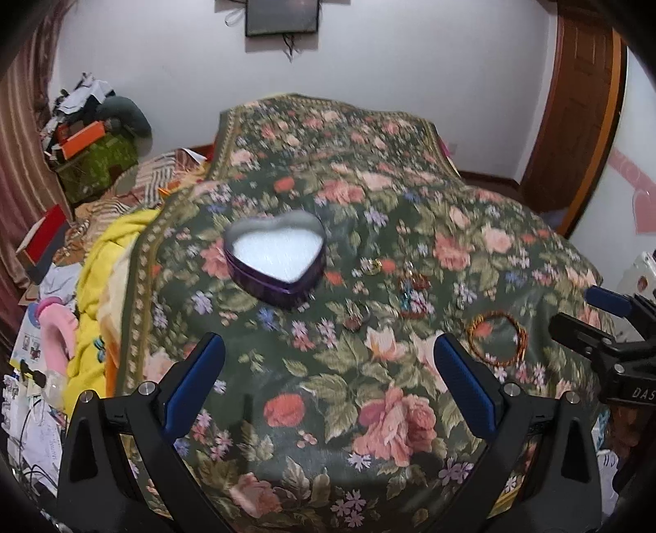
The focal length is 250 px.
Measured from the camera, point (439, 74) is 118.5 centimeters away.
Between point (226, 385) and point (312, 480), the one closer to the camera is point (312, 480).
The distance separating point (468, 72) and point (249, 158) is roughly 167.7 centimeters.
